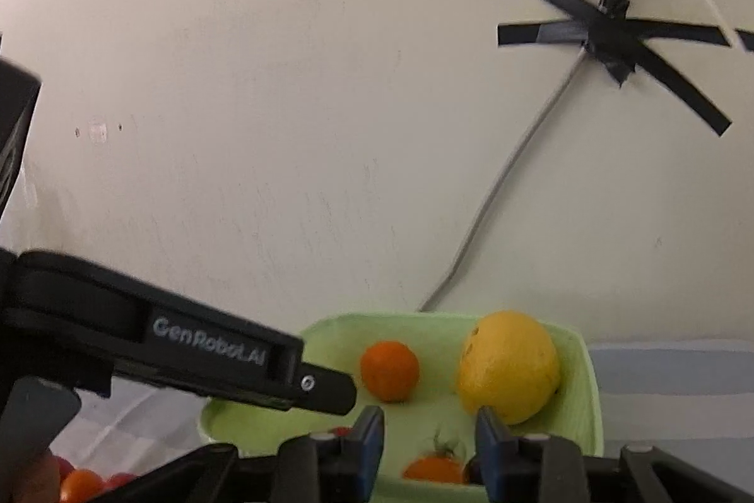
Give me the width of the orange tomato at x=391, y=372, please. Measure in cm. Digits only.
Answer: 3.6
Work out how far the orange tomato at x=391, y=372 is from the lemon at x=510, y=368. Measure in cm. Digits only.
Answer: 7.9
